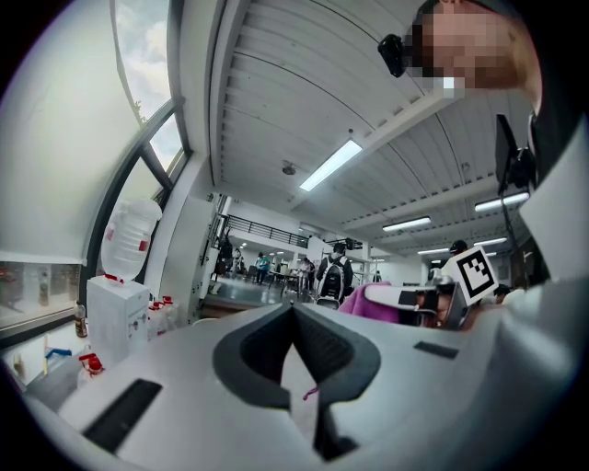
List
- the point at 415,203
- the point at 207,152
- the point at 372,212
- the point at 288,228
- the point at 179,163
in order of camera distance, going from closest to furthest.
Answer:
the point at 179,163, the point at 207,152, the point at 415,203, the point at 372,212, the point at 288,228

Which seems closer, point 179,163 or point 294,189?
point 179,163

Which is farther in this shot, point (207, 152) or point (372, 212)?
point (372, 212)

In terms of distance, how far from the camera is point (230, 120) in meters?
1.489

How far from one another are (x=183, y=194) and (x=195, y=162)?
56.5cm

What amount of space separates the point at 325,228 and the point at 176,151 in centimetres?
382.4

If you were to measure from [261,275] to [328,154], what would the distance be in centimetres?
399.2

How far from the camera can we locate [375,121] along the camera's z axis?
1222 mm

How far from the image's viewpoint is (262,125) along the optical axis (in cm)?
156.8

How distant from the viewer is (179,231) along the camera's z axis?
1.529m

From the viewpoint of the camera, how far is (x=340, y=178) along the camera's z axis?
7.811ft

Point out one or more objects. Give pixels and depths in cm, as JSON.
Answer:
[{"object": "cloth", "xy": [360, 304], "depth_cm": 19.5}]

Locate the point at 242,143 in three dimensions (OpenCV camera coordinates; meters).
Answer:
(-0.803, -1.474, 1.924)

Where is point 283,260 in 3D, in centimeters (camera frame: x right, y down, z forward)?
(-30.2, 86.5, 472.9)

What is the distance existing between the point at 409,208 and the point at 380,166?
56.74 inches

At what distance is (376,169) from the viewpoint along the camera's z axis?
1948 millimetres

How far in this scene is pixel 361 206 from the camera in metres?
3.124

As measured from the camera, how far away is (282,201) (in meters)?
3.559
